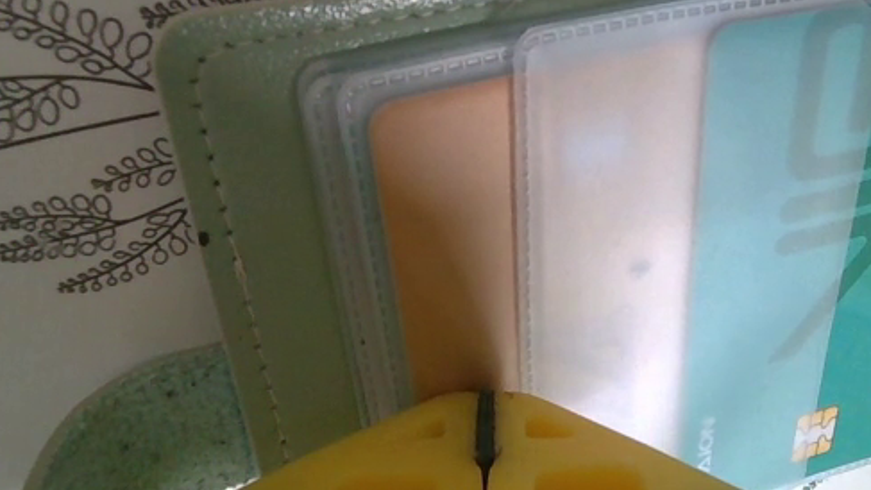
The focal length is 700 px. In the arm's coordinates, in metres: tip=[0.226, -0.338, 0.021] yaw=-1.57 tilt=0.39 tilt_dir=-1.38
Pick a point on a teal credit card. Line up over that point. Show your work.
Teal credit card: at (862, 127)
Going straight down, the gripper lands at: (461, 391)
Gap right in the picture ≈ 0.056 m
Gap up in the picture ≈ 0.036 m
Picture right, in the arm's axes = (cos(yaw), sin(yaw)) = (cos(-1.57), sin(-1.57)) = (0.001, -1.000)
Picture up, in the arm's axes = (-sin(yaw), cos(yaw)) = (1.000, 0.001)
Move = gap right × picture right + gap up × picture up = 0.056 × (0.001, -1.000) + 0.036 × (1.000, 0.001) = (0.036, -0.056) m
New position = tip + move = (0.226, -0.338) + (0.036, -0.056) = (0.262, -0.394) m
Distance to move = √(0.036² + (-0.056)²) = 0.067 m
Lined up before moving (within 0.02 m)? 0.067 ≥ 0.02, so no
